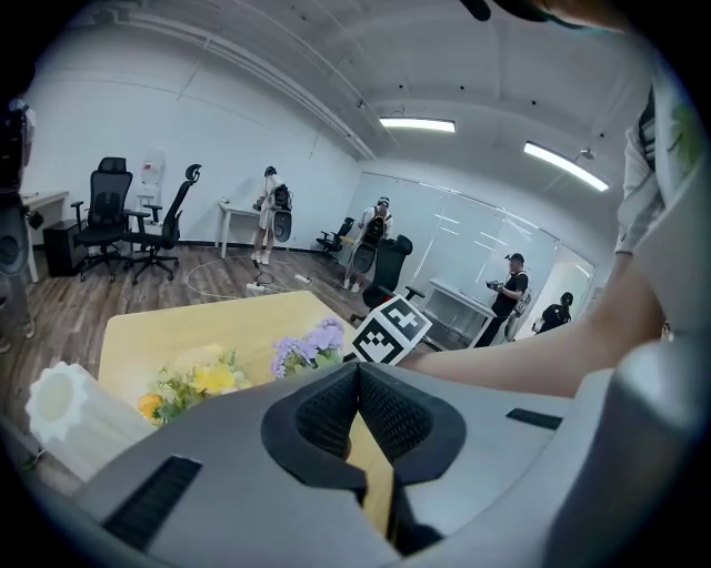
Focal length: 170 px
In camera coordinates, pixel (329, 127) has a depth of 305 cm.
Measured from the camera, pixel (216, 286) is 161 cm away.
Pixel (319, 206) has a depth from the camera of 393 cm.
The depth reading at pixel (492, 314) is 201 cm.
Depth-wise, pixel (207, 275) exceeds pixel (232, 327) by 135 cm.
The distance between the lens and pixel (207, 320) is 34 cm.
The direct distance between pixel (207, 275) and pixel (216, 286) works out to 31 cm.
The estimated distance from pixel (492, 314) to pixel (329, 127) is 491 cm.
